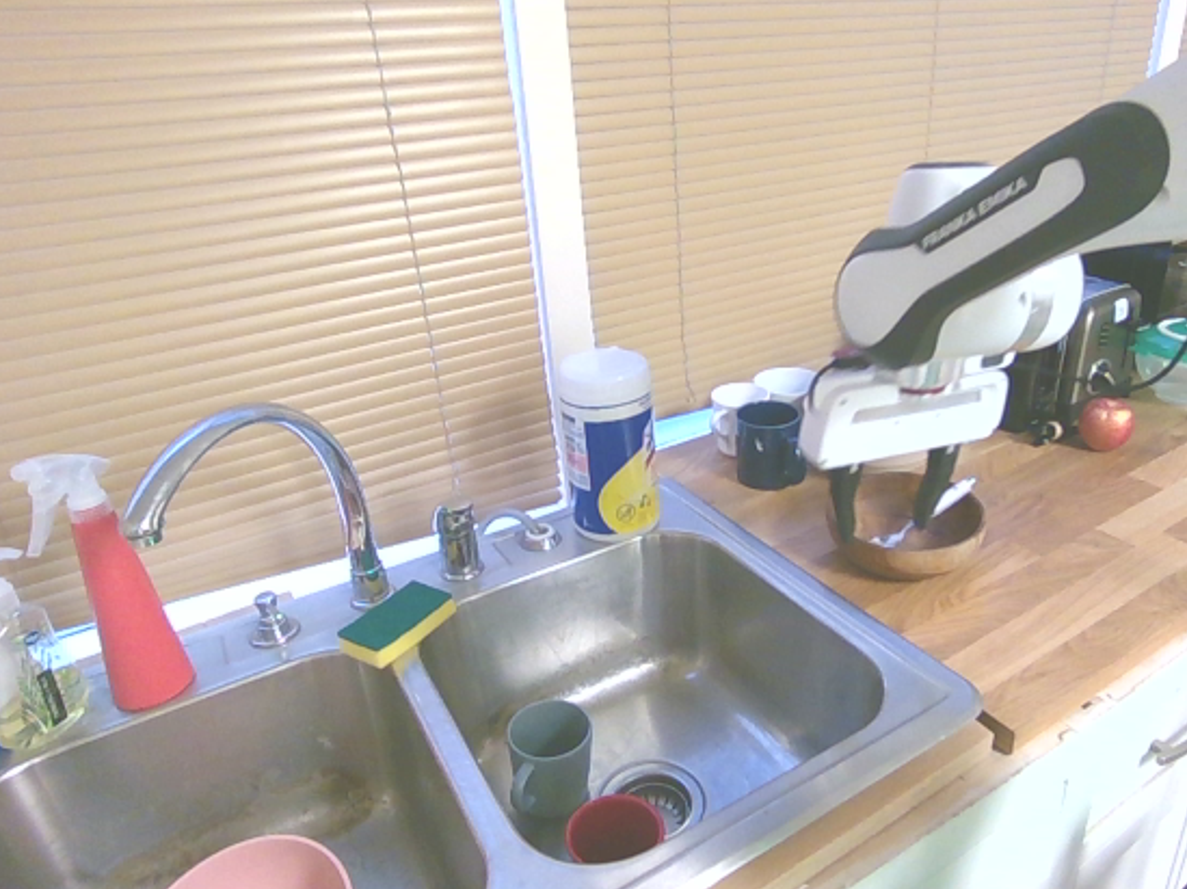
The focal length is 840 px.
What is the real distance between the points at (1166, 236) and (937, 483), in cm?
39.9
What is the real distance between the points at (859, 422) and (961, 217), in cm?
25.7
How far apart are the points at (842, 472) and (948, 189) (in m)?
0.266
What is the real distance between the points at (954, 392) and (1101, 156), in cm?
35.3
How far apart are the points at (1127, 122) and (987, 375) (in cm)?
35.1
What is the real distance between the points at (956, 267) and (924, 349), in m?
0.076
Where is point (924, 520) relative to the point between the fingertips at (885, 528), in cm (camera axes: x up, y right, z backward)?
0.8, 4.0, -0.5
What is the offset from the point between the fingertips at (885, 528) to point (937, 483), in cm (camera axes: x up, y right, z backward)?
4.6, 4.5, 1.7
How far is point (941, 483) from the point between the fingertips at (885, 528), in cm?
6.9
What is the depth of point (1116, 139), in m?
0.426
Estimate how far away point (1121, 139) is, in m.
0.424
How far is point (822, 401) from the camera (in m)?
0.725
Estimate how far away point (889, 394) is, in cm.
73.4
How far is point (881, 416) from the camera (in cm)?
74.1
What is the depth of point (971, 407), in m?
0.775
